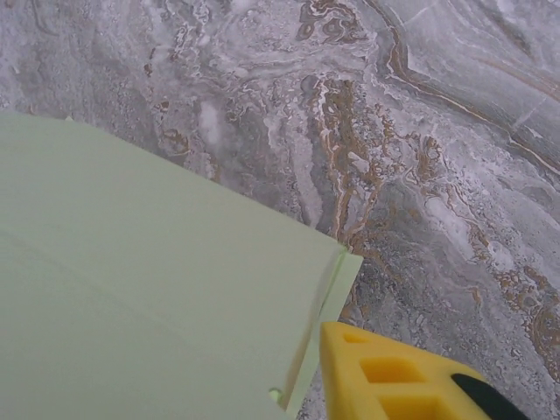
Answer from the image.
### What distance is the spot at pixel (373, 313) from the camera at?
Looking through the camera, the spot at pixel (373, 313) is about 17.6 cm away.

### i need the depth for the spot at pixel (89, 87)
The picture puts the spot at pixel (89, 87) at a depth of 23.0 cm.

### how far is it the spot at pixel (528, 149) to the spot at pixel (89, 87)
The 3D distance between the spot at pixel (528, 149) and the spot at pixel (89, 87) comes to 28.8 cm.

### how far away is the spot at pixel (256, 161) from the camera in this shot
The distance between the lens and the spot at pixel (256, 161) is 20.9 cm.

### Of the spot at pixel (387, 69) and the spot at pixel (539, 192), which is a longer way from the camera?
Of the spot at pixel (387, 69) and the spot at pixel (539, 192), the one sitting further away is the spot at pixel (387, 69).

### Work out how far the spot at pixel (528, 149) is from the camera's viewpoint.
From where the picture was taken, the spot at pixel (528, 149) is about 21.0 cm away.

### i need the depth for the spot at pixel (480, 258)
The spot at pixel (480, 258) lies at roughly 18.6 cm from the camera.

